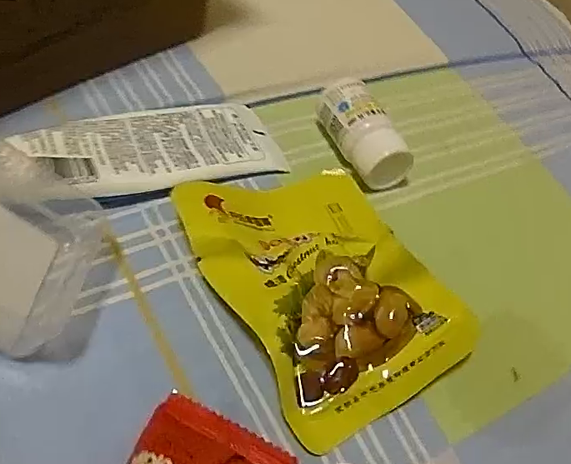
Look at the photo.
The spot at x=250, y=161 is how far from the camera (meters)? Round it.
0.26 meters
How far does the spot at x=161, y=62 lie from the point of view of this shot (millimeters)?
292 millimeters
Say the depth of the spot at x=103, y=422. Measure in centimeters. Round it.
18 centimeters
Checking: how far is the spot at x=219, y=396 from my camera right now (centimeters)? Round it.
20 centimeters
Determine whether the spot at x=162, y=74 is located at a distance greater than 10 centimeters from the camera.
yep
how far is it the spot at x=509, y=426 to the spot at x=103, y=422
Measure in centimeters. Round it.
15 centimeters
